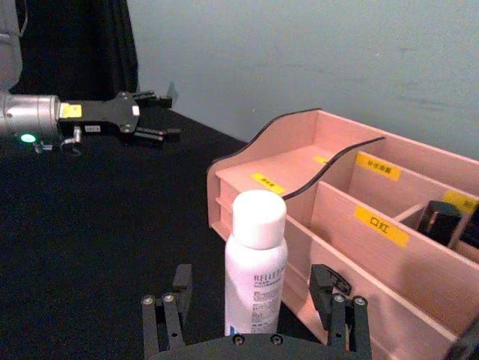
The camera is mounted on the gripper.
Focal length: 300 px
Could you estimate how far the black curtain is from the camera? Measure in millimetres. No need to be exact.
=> around 859 millimeters
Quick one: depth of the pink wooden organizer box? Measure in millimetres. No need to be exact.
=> around 340 millimeters
